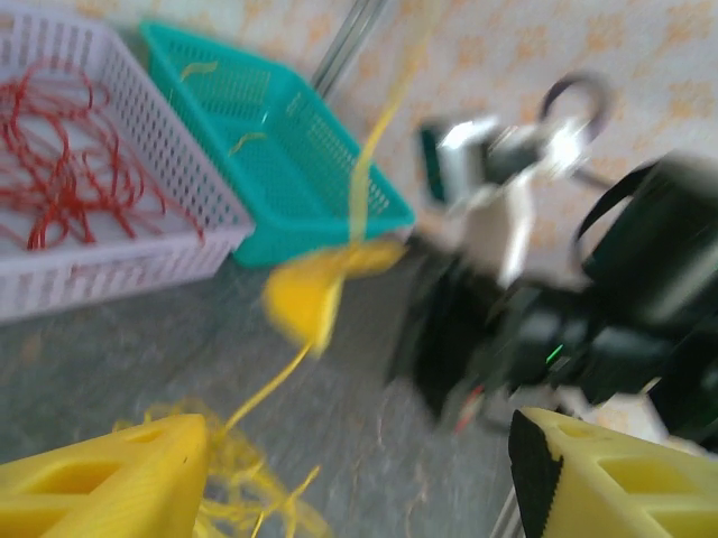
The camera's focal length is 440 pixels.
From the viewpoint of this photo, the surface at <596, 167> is 63 cm away.
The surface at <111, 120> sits 52 cm from the camera.
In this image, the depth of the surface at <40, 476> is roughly 7 cm.
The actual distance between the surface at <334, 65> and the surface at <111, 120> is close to 44 cm.
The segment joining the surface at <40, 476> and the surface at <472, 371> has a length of 14 cm.
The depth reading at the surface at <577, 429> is 8 cm.
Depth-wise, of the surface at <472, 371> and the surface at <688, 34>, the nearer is the surface at <472, 371>.
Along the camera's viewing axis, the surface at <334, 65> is 82 cm out.
